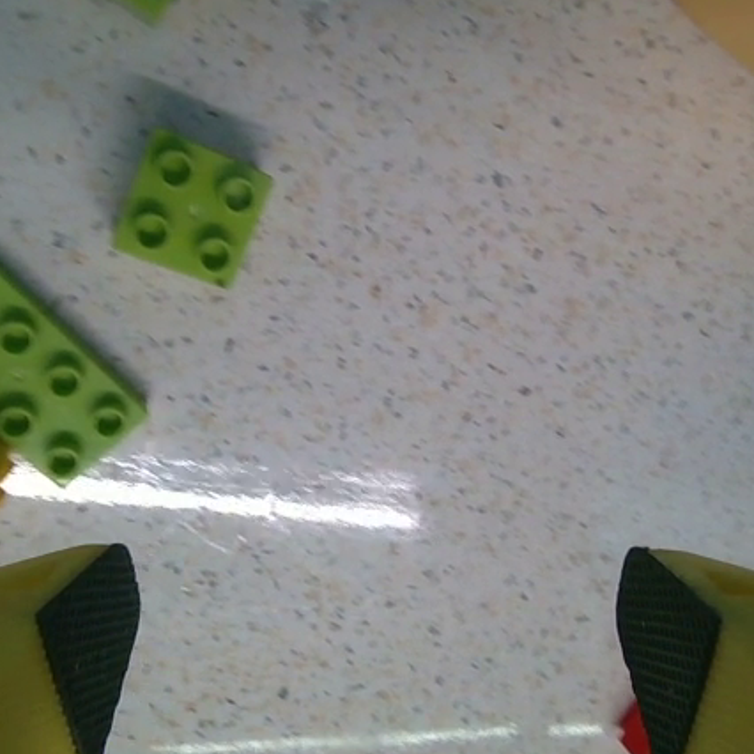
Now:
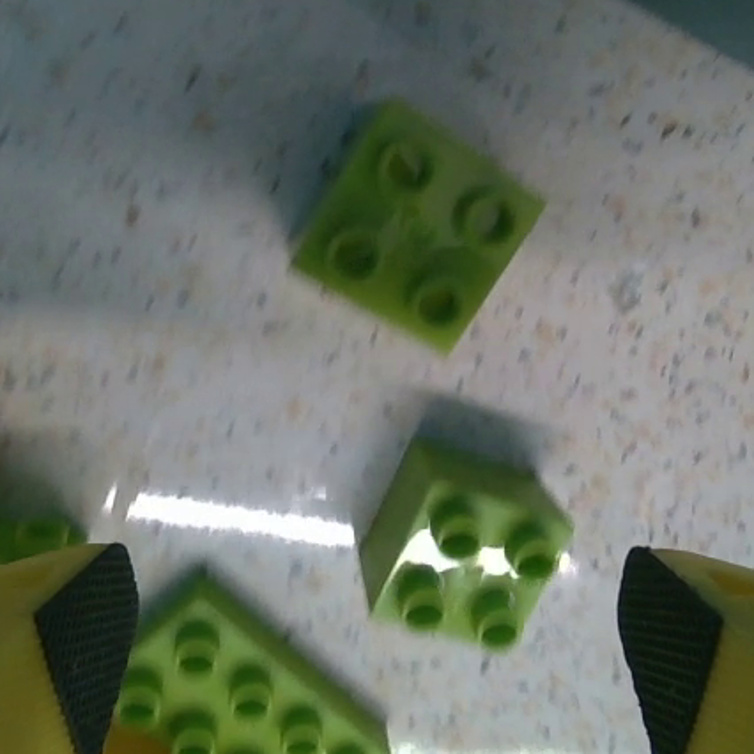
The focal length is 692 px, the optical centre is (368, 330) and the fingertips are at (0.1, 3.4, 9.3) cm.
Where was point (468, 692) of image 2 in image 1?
[217, 371]
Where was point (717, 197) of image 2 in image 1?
out of view
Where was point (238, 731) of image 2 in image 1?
[8, 375]
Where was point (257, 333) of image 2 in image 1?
[15, 21]
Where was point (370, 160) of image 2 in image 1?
out of view
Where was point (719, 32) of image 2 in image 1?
out of view
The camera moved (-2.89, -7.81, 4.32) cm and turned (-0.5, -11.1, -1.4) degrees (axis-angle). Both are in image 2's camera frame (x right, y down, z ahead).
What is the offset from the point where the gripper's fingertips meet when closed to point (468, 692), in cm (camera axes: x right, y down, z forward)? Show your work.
In image 1: (217, 371)
Lens distortion: small
Corrected for the turn = (217, 371) rotated by (0.5, 11.1, 1.4) degrees = (353, 362)
Disparity in y = 362 - 692 = -330 px
Pixels from centre = 362 - 330 = 32 px
Depth = (focal length * move down - pixels from centre * move ahead) / disparity = (692 * (-7.81) - 32 * 4.32) / (-330) = (-5404.52 - 138.24) / (-330) = -5542.76 / (-330) = 16.8 cm
Right of the camera = (x - centre x) * depth / focal length = (468 - 368) * 16.8 / 692 = 2.4 cm
Down from the camera = (y - centre y) * depth / focal length = (692 - 330) * 16.8 / 692 = 8.8 cm
Offset = (right, down, depth) - fingertips = (2.4, 8.8, 16.8) - (0.1, 3.4, 9.3) = (2.3, 5.4, 7.5) cm
Between the fingers? no
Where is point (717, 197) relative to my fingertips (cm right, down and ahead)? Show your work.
In image 1: out of view, so can't triangulate
Depth by eye ≈ 13.7 cm
Right of the camera = (x - centre x) * depth / focal length = (717 - 368) * 13.7 / 692 = 6.9 cm
Down from the camera = (y - centre y) * depth / focal length = (197 - 330) * 13.7 / 692 = -2.6 cm
Offset = (right, down, depth) - fingertips = (6.9, -2.6, 13.7) - (0.1, 3.4, 9.3) = (6.8, -6.0, 4.4) cm
Between the fingers? no
